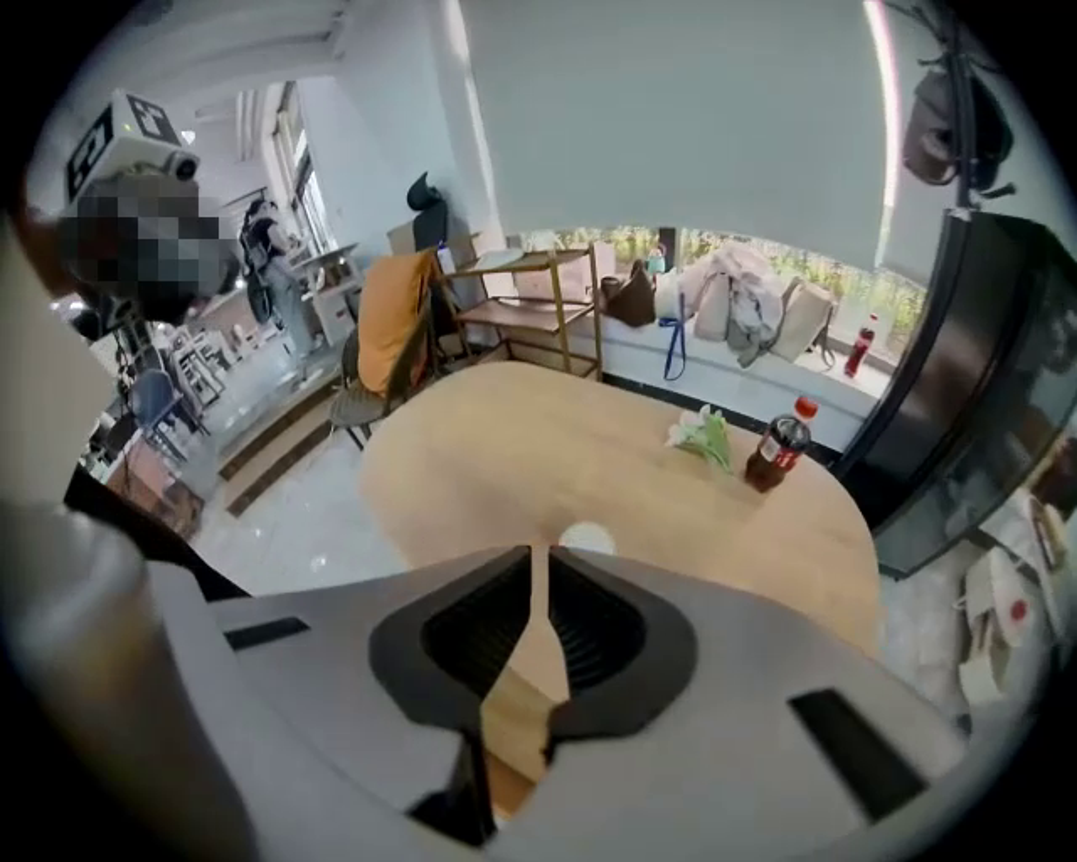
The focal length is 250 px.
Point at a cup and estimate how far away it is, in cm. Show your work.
Pixel: (583, 539)
Opposite edges: (563, 532), (613, 540)
Size in pixels = sqrt((613 - 563)**2 + (540 - 532)**2) = 51 px
Physical size ~ 5.4 cm
Depth = focal length * physical size / size in pixels = 250 * 5.4 / 51 = 26.5 cm
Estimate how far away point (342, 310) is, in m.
1.850
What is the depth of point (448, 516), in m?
0.374
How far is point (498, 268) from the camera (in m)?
0.778
